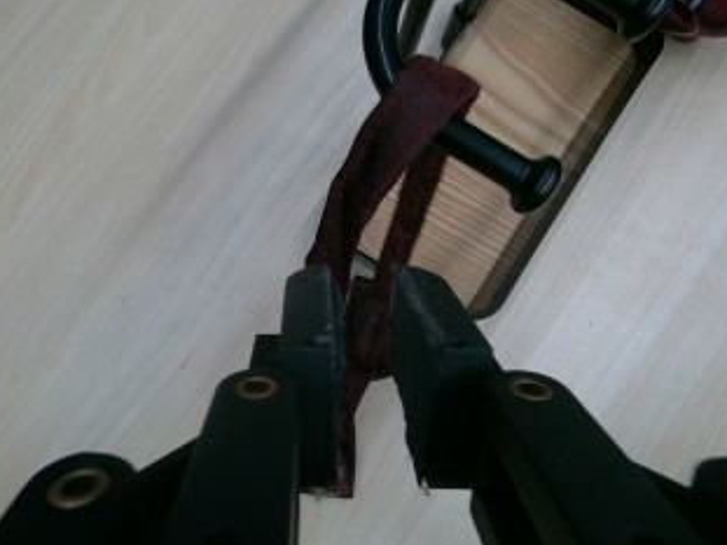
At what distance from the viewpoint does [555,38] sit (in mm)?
308

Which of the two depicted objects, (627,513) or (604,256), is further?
(604,256)

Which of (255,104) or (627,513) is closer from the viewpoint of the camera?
(627,513)

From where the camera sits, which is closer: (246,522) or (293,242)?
(246,522)

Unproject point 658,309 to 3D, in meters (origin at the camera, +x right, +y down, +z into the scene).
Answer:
(0.164, 0.021, 0.299)

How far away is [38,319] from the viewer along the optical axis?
27.7 cm

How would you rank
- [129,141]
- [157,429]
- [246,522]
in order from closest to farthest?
[246,522] < [157,429] < [129,141]

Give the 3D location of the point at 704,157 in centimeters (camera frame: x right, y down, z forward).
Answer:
(19.8, -6.7, 31.4)

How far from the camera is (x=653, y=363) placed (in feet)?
0.967

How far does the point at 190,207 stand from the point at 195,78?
0.081 metres

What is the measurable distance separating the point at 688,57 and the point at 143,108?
330mm

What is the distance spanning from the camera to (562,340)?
293 mm

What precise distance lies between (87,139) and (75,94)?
0.030 meters

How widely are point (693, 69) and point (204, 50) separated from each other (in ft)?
0.967

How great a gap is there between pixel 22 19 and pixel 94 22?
0.154ft

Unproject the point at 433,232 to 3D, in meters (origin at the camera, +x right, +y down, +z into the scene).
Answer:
(0.038, -0.022, 0.288)

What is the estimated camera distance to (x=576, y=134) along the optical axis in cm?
30.1

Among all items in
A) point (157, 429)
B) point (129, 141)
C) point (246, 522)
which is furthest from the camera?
point (129, 141)

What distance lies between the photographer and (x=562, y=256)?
300 mm

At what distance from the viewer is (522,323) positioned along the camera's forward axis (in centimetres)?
29.3

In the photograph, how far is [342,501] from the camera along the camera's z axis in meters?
0.274

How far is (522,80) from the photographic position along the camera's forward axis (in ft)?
0.995

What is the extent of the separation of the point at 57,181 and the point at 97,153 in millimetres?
29
